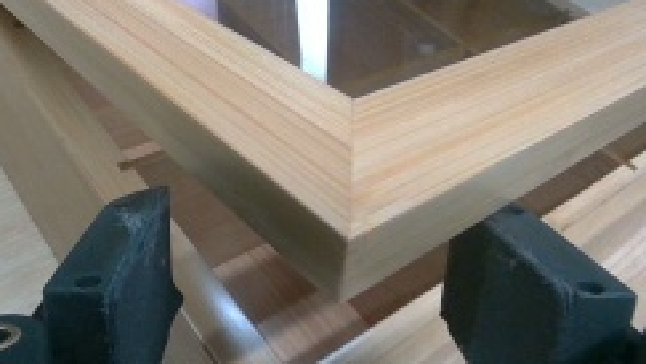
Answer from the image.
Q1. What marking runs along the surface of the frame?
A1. Fine, straight grain lines

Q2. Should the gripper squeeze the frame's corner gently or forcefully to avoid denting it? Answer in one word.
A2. Gently

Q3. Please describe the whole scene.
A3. The corner of a light wooden frame points toward the camera, with a dark, glossy panel inside it. Two dark gripper fingers sit on either side of the corner. More wooden surfaces can be seen underneath and around it.

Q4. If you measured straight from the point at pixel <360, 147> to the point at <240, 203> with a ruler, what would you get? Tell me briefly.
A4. Looks like 2 cm.

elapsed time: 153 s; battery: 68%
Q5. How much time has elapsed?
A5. The elapsed time is 153 seconds.

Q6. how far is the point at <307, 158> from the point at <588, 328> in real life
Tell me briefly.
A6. Straight line: 4 cm.

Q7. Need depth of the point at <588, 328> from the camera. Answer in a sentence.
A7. The camera is 7 cm from the point at <588, 328>.

